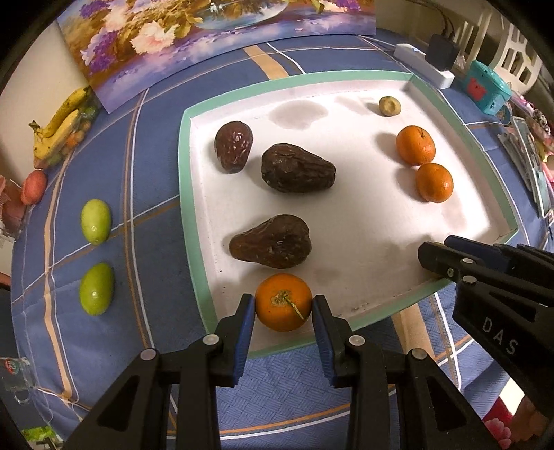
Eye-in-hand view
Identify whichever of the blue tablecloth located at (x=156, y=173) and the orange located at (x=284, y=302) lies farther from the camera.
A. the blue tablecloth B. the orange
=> A
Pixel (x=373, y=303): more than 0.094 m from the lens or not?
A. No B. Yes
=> B
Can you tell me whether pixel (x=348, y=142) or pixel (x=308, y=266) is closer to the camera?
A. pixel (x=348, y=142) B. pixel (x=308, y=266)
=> B
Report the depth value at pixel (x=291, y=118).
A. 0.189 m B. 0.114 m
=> A
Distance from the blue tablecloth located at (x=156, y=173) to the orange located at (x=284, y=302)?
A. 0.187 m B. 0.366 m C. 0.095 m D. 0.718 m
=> A
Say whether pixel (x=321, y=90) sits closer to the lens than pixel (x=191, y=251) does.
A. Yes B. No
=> B
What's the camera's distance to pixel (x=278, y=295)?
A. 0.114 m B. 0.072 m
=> A
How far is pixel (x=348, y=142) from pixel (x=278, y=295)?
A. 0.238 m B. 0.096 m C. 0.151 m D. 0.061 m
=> C
